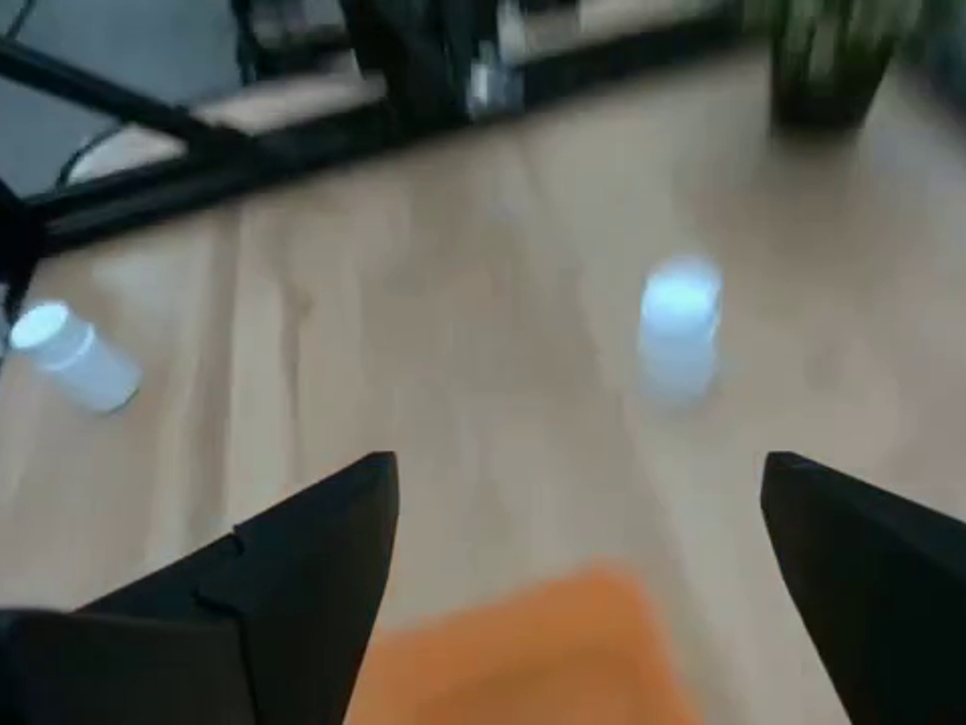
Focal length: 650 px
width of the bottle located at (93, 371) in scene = 3.7 cm.
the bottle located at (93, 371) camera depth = 41.5 cm.
